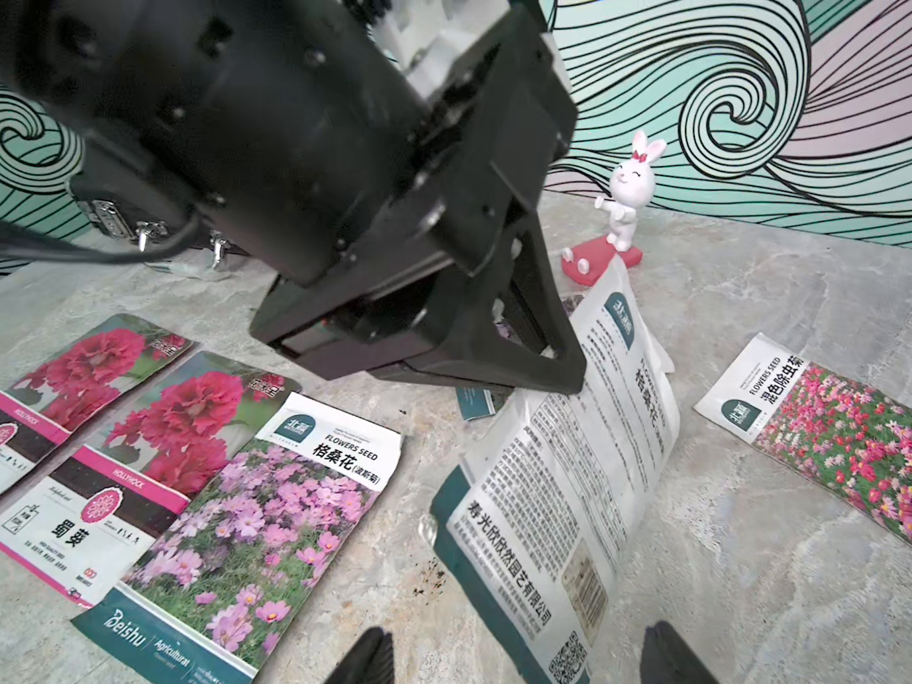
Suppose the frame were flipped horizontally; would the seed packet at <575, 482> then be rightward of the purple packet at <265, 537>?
no

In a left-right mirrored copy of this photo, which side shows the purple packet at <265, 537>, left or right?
right

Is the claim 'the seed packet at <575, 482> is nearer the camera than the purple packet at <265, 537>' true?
yes

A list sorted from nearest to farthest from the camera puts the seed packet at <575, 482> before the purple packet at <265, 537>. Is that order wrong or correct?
correct

